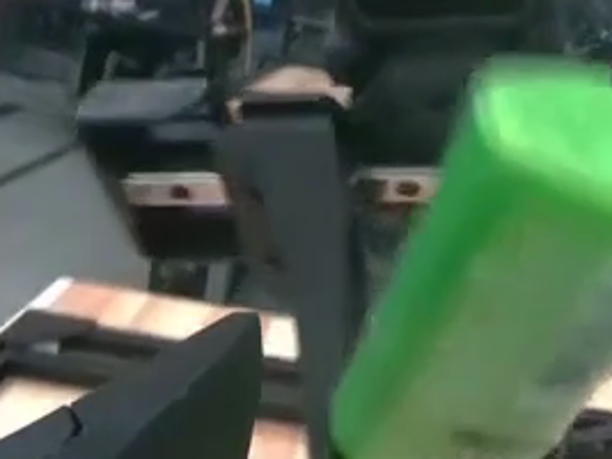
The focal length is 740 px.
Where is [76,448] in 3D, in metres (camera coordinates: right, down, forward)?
(-0.020, 0.019, 0.069)

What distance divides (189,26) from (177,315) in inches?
135.59

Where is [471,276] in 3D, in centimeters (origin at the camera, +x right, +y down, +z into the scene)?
(2.0, 0.6, 9.0)

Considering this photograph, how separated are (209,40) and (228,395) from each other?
401.2 cm

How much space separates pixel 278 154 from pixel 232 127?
15 millimetres

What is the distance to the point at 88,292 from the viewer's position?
0.771 meters

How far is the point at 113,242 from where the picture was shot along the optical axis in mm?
3135

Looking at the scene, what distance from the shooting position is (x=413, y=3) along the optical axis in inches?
6.39

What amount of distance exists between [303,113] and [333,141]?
0.016 meters

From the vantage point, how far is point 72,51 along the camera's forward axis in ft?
14.481

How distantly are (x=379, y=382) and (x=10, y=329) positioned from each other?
0.608 meters

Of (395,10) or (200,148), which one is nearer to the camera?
(395,10)

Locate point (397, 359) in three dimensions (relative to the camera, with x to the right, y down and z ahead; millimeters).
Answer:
(13, 18, 106)

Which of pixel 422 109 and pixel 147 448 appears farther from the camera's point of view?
pixel 422 109

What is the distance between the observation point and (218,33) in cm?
395.7

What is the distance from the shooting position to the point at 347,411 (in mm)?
120

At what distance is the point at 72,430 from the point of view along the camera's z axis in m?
0.073

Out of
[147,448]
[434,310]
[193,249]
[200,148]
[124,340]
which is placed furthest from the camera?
[124,340]

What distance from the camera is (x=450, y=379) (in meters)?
0.100

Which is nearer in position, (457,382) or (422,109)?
(457,382)

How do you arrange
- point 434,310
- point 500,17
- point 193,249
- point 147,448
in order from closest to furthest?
point 147,448, point 434,310, point 500,17, point 193,249

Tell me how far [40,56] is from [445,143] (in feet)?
15.321

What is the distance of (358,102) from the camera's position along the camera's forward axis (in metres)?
0.181
